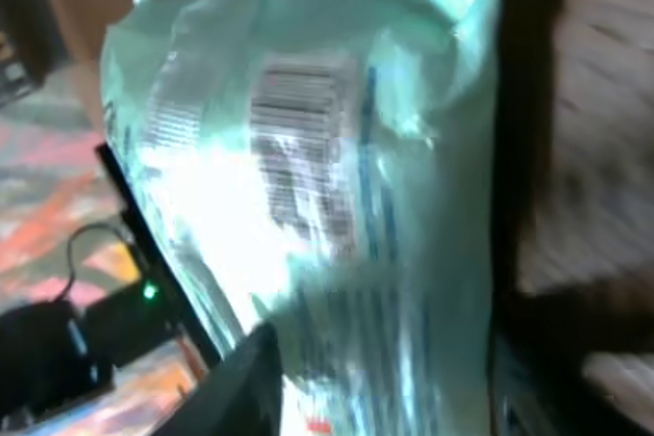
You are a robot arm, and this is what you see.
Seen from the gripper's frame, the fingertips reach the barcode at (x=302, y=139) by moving 10 millimetres left, 45 millimetres up and 5 millimetres back.
